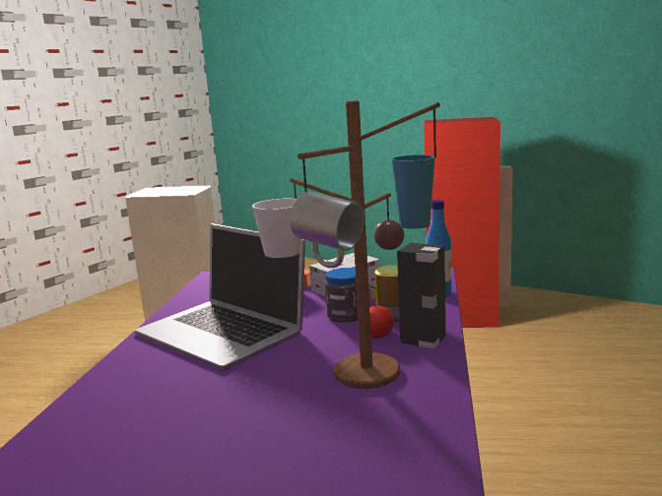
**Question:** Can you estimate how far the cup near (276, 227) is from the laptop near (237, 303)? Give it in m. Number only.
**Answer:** 0.44

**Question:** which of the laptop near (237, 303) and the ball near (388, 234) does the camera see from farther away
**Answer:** laptop

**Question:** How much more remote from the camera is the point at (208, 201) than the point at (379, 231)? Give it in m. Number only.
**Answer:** 1.53

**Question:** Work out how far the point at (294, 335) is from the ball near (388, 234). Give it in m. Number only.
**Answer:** 0.33

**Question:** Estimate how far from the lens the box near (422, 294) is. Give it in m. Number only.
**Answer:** 1.17

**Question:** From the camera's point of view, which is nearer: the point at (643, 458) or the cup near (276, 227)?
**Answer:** cup near (276, 227)

